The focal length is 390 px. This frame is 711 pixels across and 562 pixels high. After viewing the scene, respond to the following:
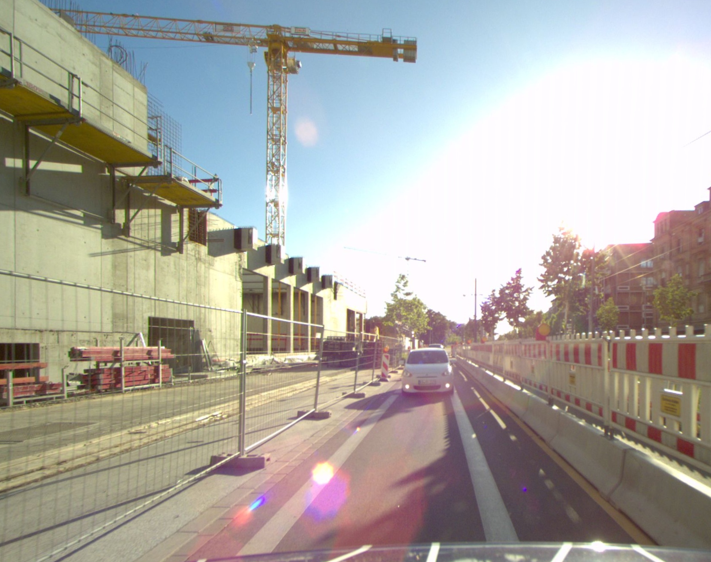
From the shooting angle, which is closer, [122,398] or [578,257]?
[122,398]

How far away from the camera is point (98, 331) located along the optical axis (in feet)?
49.2

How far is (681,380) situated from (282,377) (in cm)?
1734

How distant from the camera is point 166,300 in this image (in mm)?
17857

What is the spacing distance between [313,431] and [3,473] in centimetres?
418

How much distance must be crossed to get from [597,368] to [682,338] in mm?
59005

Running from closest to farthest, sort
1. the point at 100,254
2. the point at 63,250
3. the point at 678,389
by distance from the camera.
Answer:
the point at 678,389 → the point at 63,250 → the point at 100,254

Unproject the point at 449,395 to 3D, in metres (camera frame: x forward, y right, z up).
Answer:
(11.10, 2.88, -3.40)

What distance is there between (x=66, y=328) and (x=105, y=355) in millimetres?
2493

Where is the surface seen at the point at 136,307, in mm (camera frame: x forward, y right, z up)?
(16475, -7743, -1145)

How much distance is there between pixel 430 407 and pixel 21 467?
7560 mm

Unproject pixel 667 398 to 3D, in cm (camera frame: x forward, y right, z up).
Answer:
(246, 238, -86)

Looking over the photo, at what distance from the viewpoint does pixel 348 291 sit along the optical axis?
4415 centimetres

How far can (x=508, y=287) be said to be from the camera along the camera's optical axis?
23.8m

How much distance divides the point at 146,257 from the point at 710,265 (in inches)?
1993

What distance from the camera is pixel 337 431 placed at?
7.68 meters

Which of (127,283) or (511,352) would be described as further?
(127,283)

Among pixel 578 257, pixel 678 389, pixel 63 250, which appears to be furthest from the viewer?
pixel 63 250

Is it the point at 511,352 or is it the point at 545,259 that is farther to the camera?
the point at 545,259

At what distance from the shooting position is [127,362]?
13.1m

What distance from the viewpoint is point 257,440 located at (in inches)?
280

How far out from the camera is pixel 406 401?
36.8 feet

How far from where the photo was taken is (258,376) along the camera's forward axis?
19.0 metres
